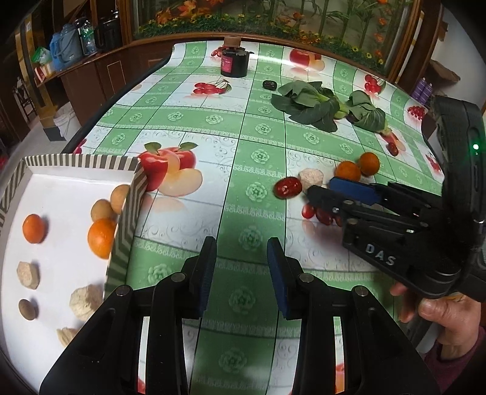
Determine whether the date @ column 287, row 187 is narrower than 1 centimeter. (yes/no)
no
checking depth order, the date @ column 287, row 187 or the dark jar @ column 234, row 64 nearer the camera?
the date
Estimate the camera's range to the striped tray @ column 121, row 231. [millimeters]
119 millimeters
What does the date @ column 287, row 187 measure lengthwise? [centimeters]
2.9 centimeters
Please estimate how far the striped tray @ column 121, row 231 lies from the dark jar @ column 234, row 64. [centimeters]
35.3 centimeters
